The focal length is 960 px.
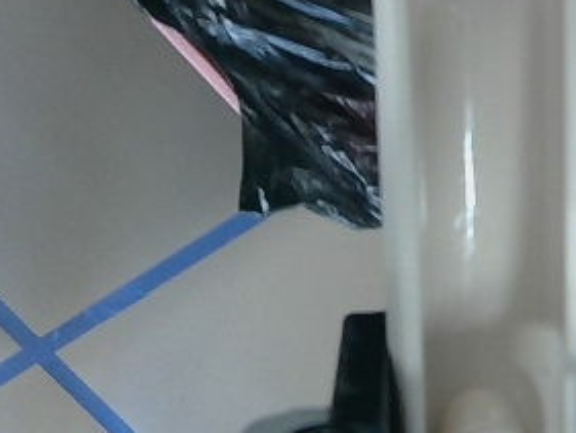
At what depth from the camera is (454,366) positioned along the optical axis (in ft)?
0.490

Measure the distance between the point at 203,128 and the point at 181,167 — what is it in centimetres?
2.1

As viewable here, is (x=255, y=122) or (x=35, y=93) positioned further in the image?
(x=35, y=93)

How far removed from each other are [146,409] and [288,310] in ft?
0.282

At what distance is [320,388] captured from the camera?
1.541ft

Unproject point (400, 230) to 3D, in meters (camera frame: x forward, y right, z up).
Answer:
(0.148, 0.017, -0.002)

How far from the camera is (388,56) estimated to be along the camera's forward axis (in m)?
0.145

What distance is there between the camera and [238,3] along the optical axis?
277 millimetres

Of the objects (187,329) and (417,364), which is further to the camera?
(187,329)

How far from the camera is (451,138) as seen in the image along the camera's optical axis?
0.147m

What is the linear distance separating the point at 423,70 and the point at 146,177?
0.954 ft

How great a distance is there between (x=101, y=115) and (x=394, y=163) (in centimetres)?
28.4

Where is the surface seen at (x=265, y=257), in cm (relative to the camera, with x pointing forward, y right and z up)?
(44.0, -1.0, -1.8)

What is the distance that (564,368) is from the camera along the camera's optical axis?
0.144 meters

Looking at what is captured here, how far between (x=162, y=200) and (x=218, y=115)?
0.047 meters

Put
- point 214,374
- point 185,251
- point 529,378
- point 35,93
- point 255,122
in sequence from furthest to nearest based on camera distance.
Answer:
point 214,374 > point 185,251 > point 35,93 > point 255,122 > point 529,378

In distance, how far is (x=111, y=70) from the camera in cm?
40.5

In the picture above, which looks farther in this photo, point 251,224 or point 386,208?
point 251,224

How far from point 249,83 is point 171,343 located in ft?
0.661

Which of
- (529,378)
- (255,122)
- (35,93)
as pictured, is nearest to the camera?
(529,378)

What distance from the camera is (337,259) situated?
17.27 inches

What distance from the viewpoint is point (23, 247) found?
44.3cm

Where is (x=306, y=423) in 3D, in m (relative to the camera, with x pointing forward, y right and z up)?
(0.123, 0.003, -0.026)
